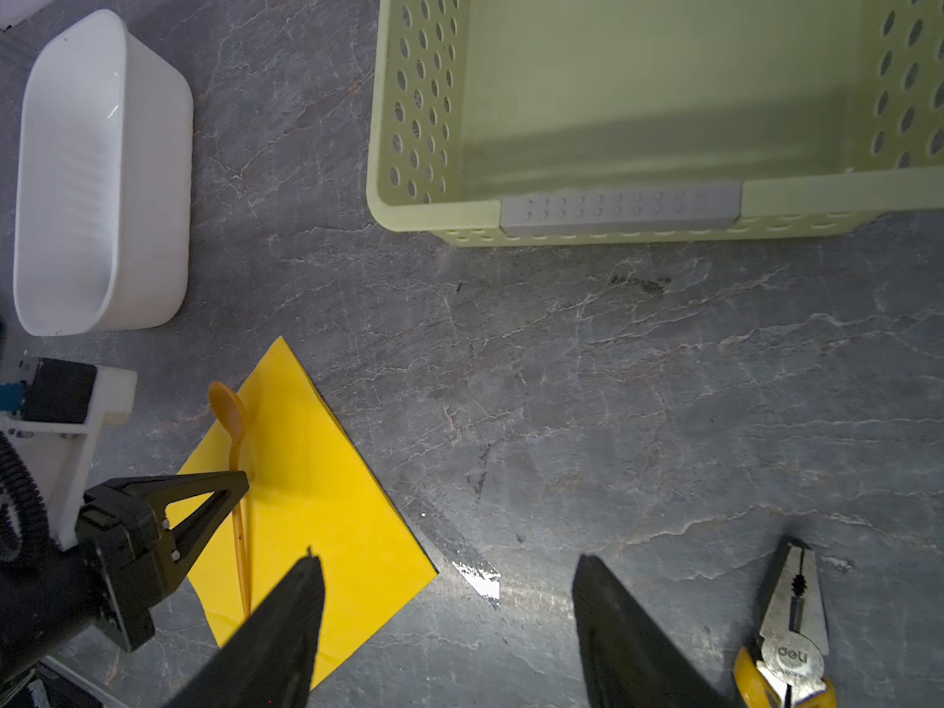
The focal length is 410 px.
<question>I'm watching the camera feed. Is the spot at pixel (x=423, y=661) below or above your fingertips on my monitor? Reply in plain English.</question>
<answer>The spot at pixel (x=423, y=661) appears below the fingertips in the photo.</answer>
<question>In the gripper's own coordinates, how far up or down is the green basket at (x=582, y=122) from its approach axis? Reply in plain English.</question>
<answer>In the end effector's frame, the vertical correction needed to align with the green basket at (x=582, y=122) is 9.1 cm up.</answer>
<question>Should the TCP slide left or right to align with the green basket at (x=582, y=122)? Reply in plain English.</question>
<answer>With the gripper as reference, the green basket at (x=582, y=122) sits to the right.</answer>
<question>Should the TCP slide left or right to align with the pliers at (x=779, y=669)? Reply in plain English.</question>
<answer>With the gripper as reference, the pliers at (x=779, y=669) sits to the right.</answer>
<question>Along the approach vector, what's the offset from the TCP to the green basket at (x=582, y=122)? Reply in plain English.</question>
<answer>The remaining forward travel before the fingers are even with the green basket at (x=582, y=122) is 19.2 cm.</answer>
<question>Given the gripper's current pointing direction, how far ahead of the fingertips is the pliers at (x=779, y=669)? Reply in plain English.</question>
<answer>Looking down the gripper's axis, the fingertips are behind the pliers at (x=779, y=669) by 3.3 cm.</answer>
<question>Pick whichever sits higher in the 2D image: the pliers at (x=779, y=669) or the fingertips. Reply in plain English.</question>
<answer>The fingertips are higher in the 2D image.</answer>
